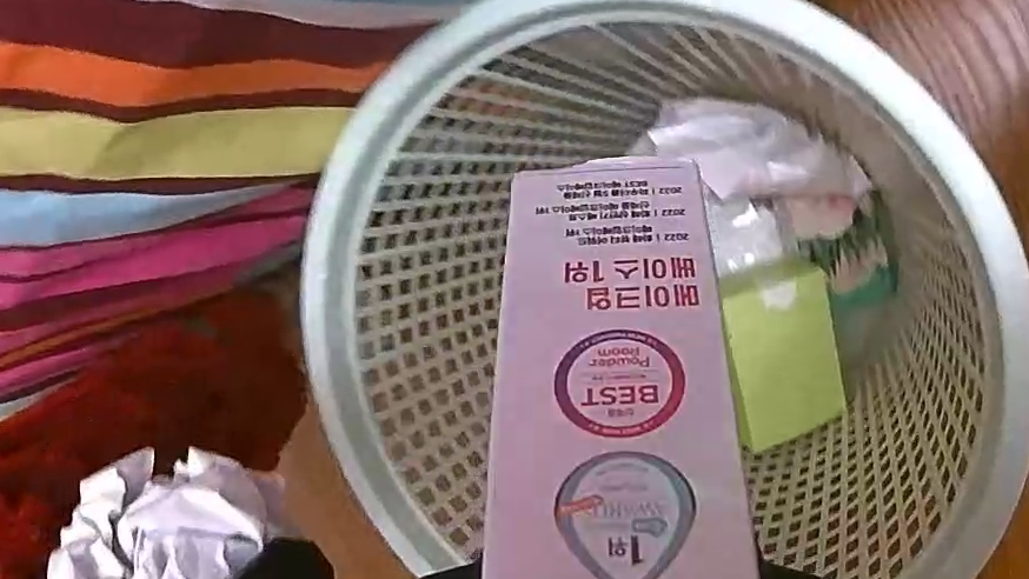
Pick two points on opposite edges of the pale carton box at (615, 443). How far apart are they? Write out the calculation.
Real size ~ 3.1 cm
Edge pixels: (488, 454), (739, 434)
Size in pixels = sqrt((739 - 488)**2 + (454 - 434)**2) = 252 px
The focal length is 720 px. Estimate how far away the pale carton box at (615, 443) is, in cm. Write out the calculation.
Depth = focal length * real size / size in pixels = 720 * 3.1 / 252 = 8.9 cm
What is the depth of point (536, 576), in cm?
7.8
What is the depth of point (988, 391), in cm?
18.2
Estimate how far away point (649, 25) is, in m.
0.198
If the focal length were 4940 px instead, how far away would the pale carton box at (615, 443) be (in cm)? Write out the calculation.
Depth = focal length * real size / size in pixels = 4940 * 3.1 / 252 = 60.8 cm
